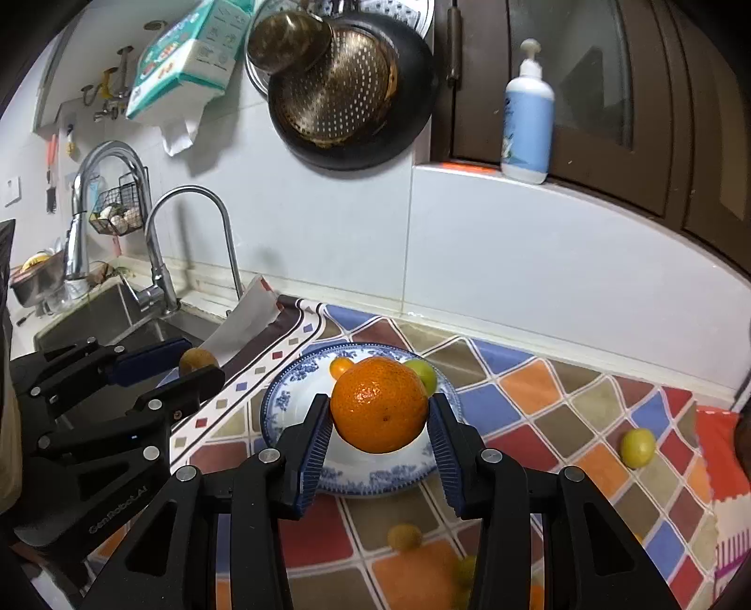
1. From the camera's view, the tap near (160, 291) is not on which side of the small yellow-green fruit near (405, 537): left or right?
Right.
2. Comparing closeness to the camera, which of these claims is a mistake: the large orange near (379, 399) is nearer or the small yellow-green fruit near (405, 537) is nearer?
The small yellow-green fruit is nearer.
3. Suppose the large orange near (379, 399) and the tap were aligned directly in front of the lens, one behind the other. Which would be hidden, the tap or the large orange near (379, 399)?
The tap.
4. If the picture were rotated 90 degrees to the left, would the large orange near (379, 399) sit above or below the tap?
Above.
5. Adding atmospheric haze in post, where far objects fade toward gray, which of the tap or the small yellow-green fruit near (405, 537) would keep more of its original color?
The small yellow-green fruit.
